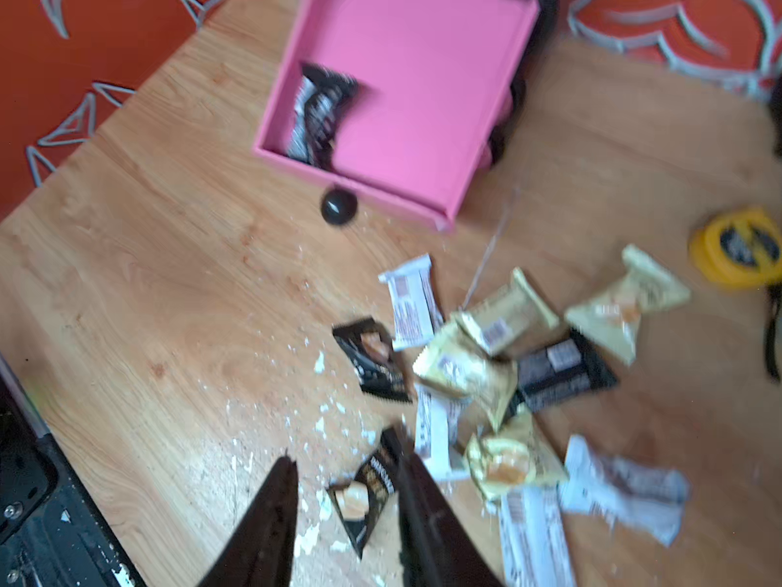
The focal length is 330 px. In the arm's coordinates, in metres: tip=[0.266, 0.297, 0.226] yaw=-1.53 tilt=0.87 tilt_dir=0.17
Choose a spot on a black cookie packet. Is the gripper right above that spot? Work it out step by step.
Black cookie packet: pixel (378, 469)
Spot straight below the gripper: (385, 447)
Offset right in the picture ≈ -0.006 m
Offset up in the picture ≈ -0.015 m
Picture right, in the arm's axes = (cos(yaw), sin(yaw)) = (cos(-1.53), sin(-1.53)) = (0.041, -0.999)
Picture up, in the arm's axes = (-sin(yaw), cos(yaw)) = (0.999, 0.041)
Move = offset right × picture right + offset up × picture up = -0.006 × (0.041, -0.999) + (-0.015) × (0.999, 0.041) = (-0.015, 0.005) m
New position = tip + move = (0.266, 0.297) + (-0.015, 0.005) = (0.251, 0.302) m
Distance to move = √((-0.015)² + 0.005²) = 0.016 m
Lined up (within 0.02 m)? 0.016 < 0.02, so yes
